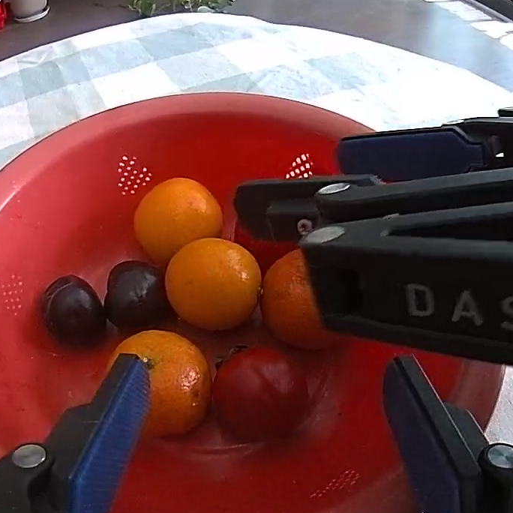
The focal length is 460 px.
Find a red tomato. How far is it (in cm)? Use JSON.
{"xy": [260, 389], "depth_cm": 14.4}
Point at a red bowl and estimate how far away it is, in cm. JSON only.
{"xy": [210, 511], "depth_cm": 11.5}
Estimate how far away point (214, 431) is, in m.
0.155
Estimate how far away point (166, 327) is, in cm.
17.8
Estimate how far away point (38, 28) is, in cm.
150.1
